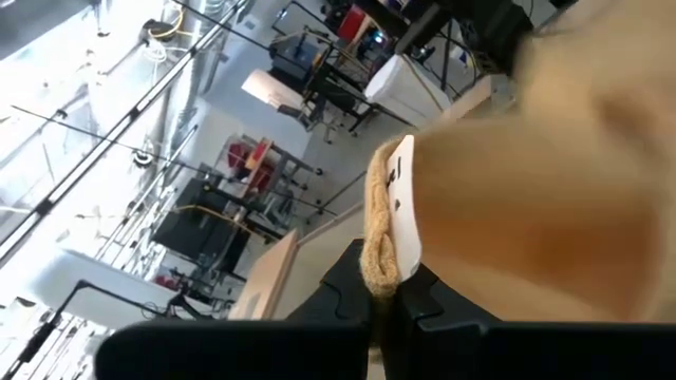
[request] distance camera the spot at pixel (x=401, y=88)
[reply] 2.44 m.
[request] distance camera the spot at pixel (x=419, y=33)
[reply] 0.92 m.
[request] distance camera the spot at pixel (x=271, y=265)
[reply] 2.01 m.
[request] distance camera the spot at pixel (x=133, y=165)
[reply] 4.29 m.
